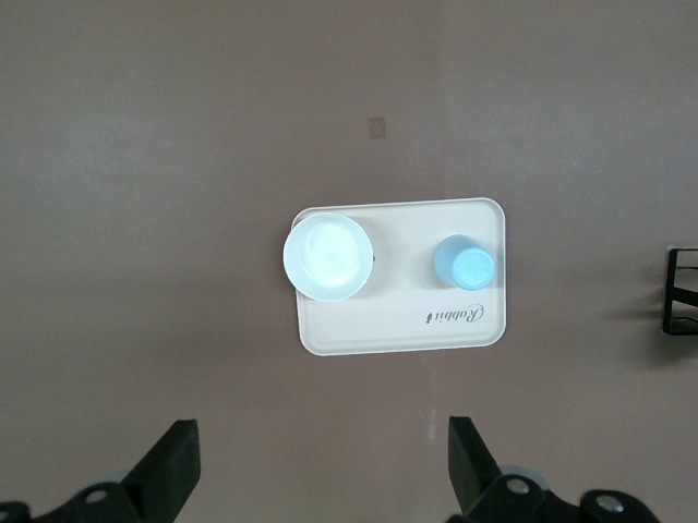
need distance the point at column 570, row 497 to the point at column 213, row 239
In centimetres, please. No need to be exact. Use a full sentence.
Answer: The real-world distance between the point at column 570, row 497 and the point at column 213, row 239 is approximately 69 centimetres.
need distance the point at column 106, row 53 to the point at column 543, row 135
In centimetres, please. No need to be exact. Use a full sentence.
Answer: The real-world distance between the point at column 106, row 53 and the point at column 543, row 135 is approximately 62 centimetres.
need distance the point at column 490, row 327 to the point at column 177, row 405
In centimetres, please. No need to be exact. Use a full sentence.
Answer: The real-world distance between the point at column 490, row 327 and the point at column 177, row 405 is approximately 49 centimetres.
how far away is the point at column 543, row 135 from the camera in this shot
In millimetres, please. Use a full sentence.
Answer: The point at column 543, row 135 appears at a camera distance of 592 millimetres.
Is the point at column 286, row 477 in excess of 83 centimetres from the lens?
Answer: no
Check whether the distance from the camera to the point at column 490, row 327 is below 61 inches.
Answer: yes
